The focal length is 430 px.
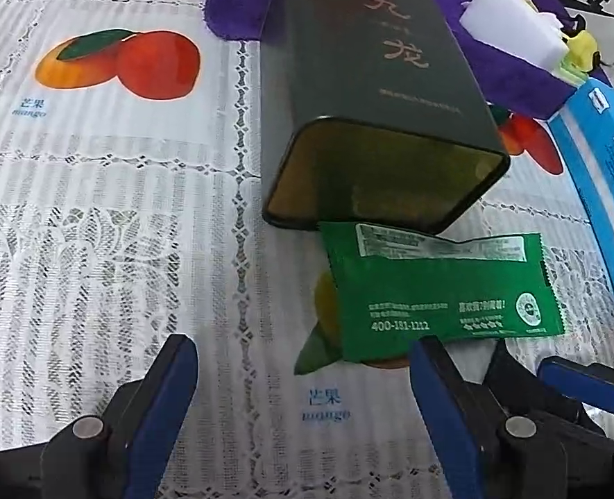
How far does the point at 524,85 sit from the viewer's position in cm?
24.4

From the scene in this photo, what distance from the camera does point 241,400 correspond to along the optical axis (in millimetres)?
129

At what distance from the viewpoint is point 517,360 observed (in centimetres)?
16.4

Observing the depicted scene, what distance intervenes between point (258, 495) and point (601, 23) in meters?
0.592

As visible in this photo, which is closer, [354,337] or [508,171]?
[354,337]

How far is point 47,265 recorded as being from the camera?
0.420 ft

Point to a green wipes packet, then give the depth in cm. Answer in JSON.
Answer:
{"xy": [440, 284], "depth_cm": 17.0}

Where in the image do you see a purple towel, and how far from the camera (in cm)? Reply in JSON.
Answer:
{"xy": [492, 58], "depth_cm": 22.7}

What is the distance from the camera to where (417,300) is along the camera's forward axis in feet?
0.533

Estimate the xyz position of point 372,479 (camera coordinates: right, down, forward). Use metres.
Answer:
(0.022, 0.078, 0.129)

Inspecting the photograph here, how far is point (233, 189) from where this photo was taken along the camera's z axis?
16.5cm

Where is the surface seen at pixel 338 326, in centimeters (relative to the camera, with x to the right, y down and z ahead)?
(1.1, 2.8, 15.2)

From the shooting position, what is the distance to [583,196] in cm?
24.6

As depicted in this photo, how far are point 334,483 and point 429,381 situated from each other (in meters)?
0.054

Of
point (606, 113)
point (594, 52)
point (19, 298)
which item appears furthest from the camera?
point (594, 52)

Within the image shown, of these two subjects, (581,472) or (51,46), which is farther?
(51,46)

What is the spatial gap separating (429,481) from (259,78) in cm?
19.4

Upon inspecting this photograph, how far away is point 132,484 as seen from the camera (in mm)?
65

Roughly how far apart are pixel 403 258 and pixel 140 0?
205 mm

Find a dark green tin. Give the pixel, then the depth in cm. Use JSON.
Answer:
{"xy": [374, 100], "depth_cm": 12.2}
